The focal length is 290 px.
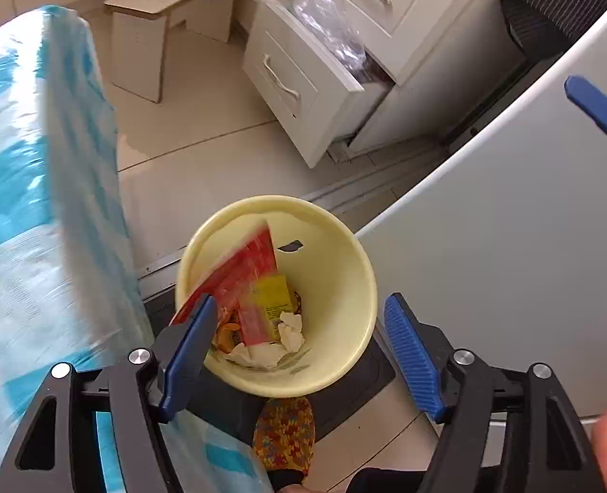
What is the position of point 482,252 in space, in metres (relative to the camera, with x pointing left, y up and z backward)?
(-0.197, -0.011, -0.282)

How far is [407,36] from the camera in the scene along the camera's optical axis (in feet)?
1.145

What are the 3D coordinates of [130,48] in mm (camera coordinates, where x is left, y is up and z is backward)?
(393, 438, -464)

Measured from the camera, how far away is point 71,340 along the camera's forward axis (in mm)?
81

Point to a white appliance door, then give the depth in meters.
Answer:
(516, 246), 0.241 meters

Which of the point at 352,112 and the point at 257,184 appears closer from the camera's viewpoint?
the point at 352,112

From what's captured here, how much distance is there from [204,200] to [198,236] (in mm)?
315

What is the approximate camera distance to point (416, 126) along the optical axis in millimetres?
666

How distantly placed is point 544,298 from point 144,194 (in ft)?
2.199

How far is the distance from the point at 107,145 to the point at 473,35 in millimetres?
621

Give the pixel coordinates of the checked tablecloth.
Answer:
[0, 218]

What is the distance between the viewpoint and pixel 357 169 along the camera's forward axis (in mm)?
732

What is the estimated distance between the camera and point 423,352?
0.080m

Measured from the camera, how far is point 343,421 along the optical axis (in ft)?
1.671

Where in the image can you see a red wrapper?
(238, 280)

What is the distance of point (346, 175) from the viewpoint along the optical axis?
71.3cm

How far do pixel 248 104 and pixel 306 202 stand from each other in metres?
0.489

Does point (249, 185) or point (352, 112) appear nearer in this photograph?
point (352, 112)

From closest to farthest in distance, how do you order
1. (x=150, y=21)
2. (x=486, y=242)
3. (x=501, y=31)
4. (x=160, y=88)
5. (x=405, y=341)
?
(x=405, y=341), (x=486, y=242), (x=501, y=31), (x=150, y=21), (x=160, y=88)

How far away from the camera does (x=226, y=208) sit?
0.304 metres

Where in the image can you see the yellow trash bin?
(296, 294)
